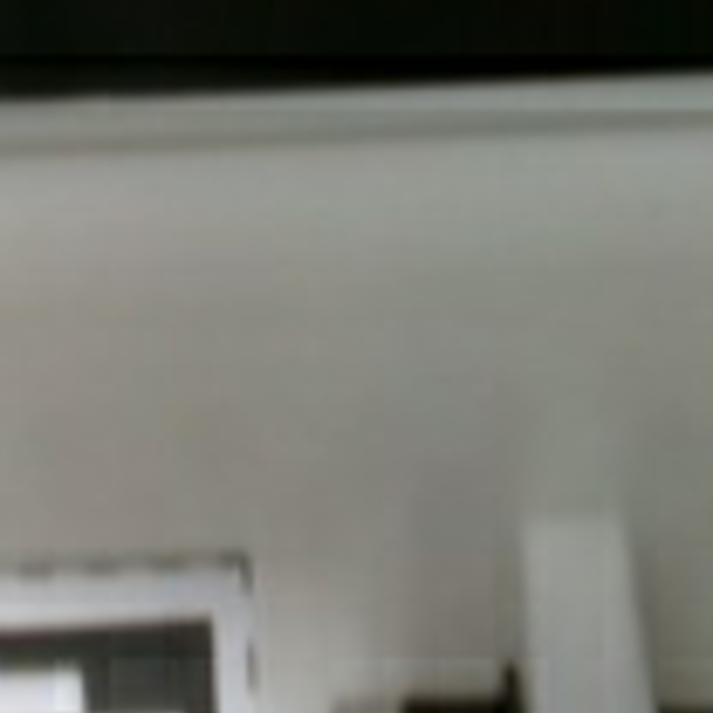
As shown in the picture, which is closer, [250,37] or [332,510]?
[332,510]

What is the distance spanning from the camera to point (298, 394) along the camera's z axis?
79 mm

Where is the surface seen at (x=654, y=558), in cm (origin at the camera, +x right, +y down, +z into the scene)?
(2.2, 0.9, 7.9)

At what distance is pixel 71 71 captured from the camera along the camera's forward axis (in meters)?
0.14

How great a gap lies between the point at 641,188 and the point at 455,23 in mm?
64

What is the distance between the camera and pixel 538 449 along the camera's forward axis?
7.8 cm

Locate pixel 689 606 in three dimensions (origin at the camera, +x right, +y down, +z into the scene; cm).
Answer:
(2.5, 1.1, 7.9)

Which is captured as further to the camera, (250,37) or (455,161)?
(250,37)

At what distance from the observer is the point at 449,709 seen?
0.08 m

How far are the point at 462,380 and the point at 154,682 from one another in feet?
0.09

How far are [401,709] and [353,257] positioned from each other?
1.9 cm

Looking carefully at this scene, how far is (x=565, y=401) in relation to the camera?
3.04 inches

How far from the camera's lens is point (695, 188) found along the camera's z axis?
7.4 centimetres

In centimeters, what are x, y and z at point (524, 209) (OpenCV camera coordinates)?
(1.2, -0.6, 7.5)

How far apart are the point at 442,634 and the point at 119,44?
7.2 cm

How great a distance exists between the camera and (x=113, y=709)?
8.5cm

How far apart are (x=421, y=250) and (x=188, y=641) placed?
0.02m

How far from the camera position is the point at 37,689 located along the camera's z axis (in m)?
0.09

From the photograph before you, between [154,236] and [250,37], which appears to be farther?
[250,37]

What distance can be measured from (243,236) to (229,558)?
0.045 feet

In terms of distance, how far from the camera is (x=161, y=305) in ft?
0.26
